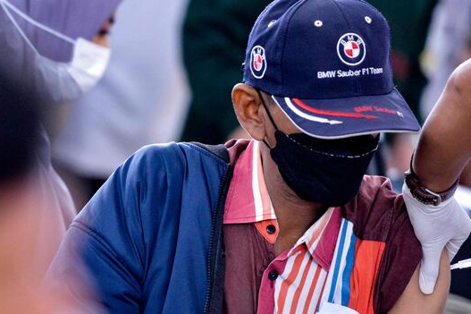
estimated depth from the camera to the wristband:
1.91 m.
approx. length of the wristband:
0.06 m.
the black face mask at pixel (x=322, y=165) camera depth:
1.91 m.
